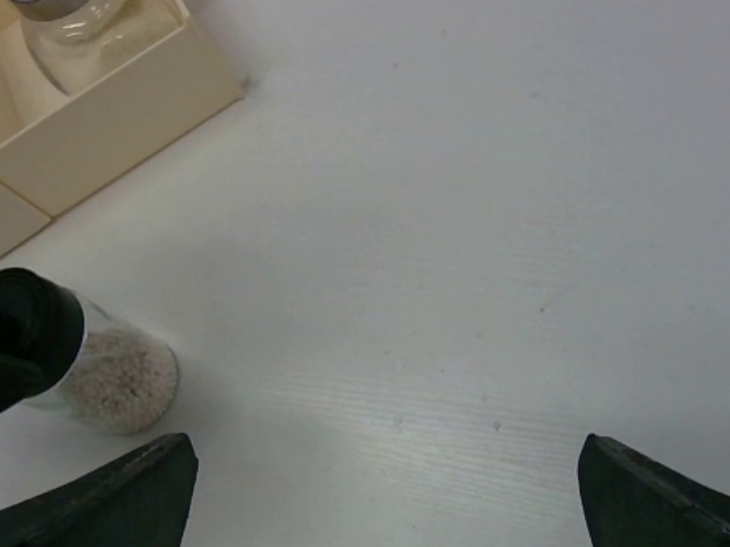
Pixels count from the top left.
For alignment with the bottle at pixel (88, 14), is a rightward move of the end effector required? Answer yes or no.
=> no
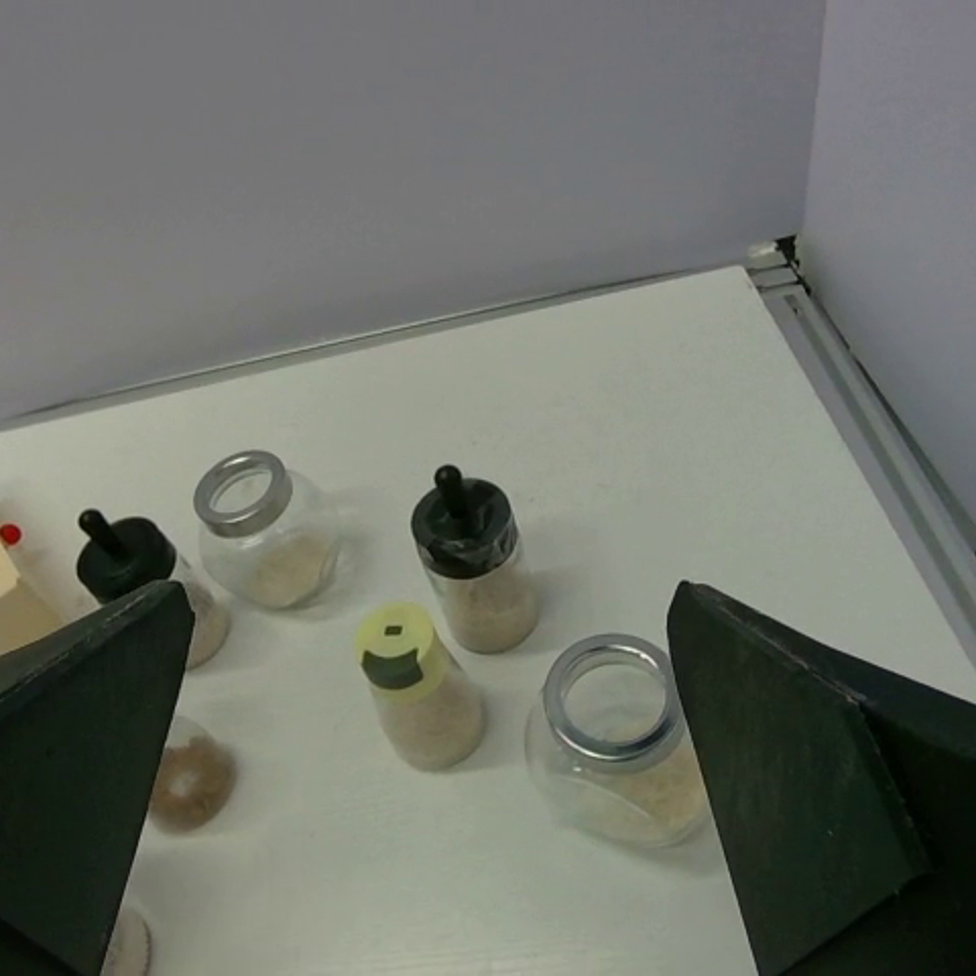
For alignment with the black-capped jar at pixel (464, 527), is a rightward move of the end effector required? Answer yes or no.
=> yes
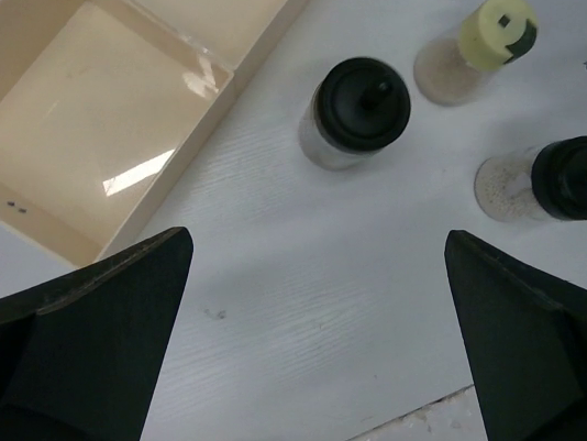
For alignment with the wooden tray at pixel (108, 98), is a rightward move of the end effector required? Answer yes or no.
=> no
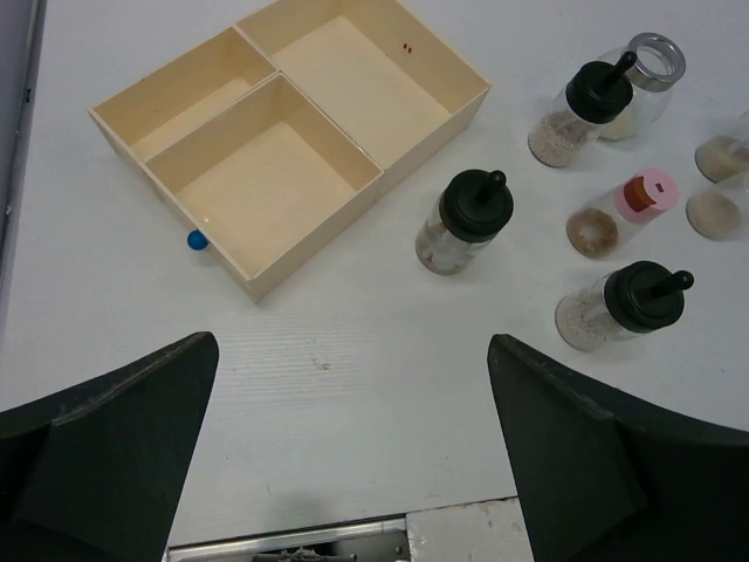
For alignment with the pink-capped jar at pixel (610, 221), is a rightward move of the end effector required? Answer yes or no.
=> yes
